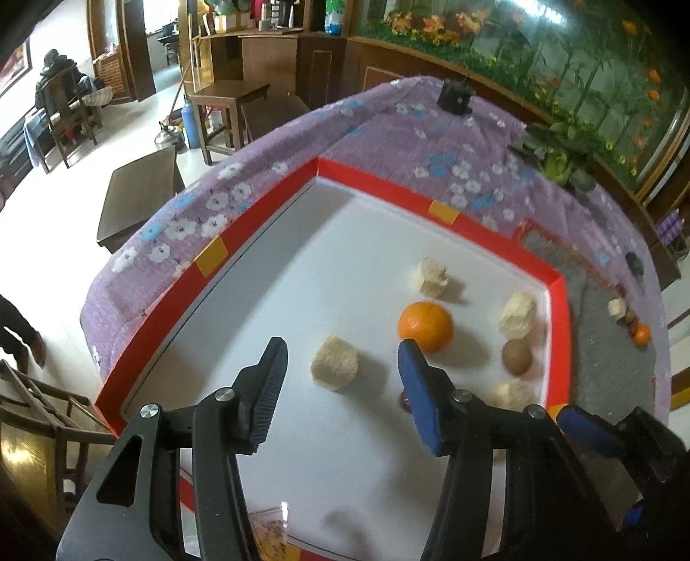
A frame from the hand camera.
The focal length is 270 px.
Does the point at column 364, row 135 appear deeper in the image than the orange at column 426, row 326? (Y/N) Y
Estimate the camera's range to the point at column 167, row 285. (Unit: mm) 167 mm from the camera.
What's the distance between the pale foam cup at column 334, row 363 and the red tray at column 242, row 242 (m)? I'd say 0.109 m.
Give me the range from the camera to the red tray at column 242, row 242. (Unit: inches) 7.1 in or so.
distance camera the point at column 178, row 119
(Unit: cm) Somewhere near 141.2 cm.
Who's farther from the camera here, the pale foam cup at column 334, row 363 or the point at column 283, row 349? The pale foam cup at column 334, row 363.
